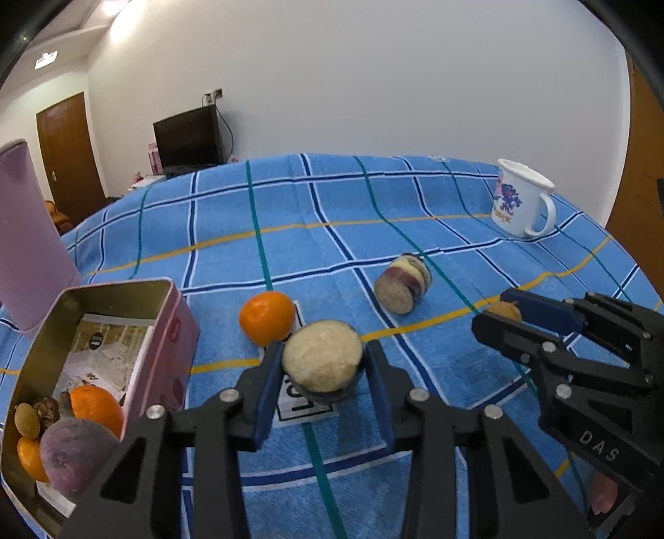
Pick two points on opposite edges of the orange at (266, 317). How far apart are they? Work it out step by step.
Physical size ≈ 3.7 cm
Edge pixels: (241, 327), (294, 308)
Apparent size = √((294 − 241)² + (327 − 308)²) = 56 px
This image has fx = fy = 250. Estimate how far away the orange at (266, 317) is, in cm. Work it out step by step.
Depth = focal length × physical size ÷ apparent size = 250 × 3.7 ÷ 56 = 16.5 cm
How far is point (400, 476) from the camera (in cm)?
10.0
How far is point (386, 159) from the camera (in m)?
0.342
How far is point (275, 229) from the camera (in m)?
0.278
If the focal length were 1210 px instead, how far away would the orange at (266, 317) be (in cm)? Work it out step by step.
Depth = focal length × physical size ÷ apparent size = 1210 × 3.7 ÷ 56 = 79.9 cm
